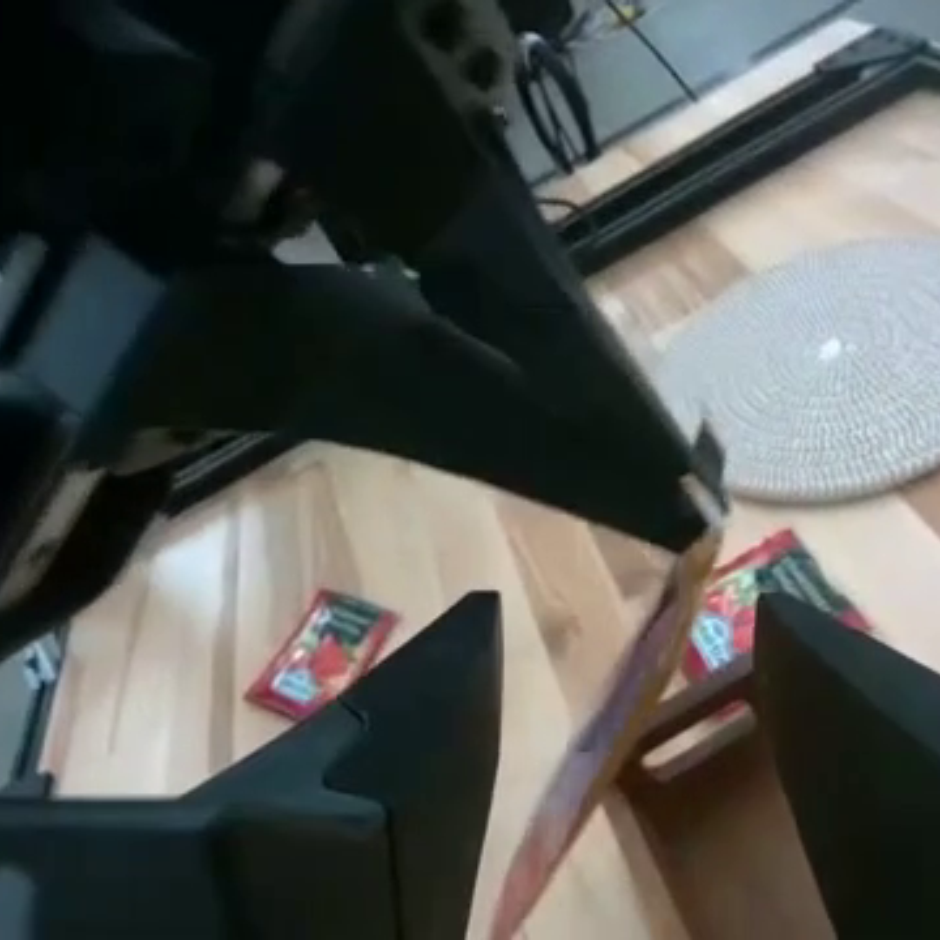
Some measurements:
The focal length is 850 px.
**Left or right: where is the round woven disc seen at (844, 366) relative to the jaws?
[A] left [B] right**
B

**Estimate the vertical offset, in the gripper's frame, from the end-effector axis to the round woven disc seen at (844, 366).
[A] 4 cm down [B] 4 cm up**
A

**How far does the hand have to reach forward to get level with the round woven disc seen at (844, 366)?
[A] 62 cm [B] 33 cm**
B

